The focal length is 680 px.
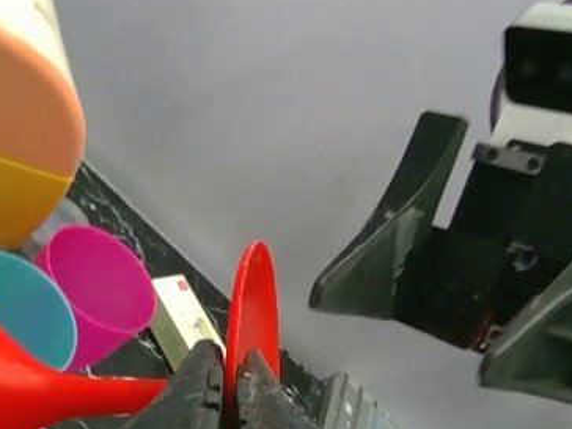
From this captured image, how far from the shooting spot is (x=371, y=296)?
29.9 centimetres

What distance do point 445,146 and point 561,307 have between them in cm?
10.1

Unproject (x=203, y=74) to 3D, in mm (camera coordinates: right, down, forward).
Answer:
(-93, -154, 770)

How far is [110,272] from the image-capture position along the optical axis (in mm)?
471

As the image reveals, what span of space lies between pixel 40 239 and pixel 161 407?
0.53 metres

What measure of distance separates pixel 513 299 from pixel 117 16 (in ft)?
1.95

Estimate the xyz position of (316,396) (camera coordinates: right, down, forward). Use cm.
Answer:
(3.8, 23.2, 85.3)

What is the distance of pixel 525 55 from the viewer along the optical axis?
32.0cm

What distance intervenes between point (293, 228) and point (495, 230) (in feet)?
1.66

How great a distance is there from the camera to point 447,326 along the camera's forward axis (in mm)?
317

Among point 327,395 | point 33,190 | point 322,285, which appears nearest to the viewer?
point 322,285

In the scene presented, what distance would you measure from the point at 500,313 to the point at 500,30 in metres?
0.45

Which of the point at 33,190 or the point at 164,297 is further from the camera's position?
the point at 164,297

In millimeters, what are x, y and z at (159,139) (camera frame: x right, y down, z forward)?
(-151, -88, 811)

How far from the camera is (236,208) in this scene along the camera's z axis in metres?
0.83

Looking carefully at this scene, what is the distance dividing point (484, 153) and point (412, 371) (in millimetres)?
602

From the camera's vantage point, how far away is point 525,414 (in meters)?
0.88

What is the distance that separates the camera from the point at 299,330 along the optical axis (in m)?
0.88

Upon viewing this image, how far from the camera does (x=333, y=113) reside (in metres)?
0.76

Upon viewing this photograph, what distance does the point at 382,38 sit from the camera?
71.9 centimetres

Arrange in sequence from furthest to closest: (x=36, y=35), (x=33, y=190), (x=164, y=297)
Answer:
(x=164, y=297) → (x=33, y=190) → (x=36, y=35)

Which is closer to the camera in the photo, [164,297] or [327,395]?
[164,297]
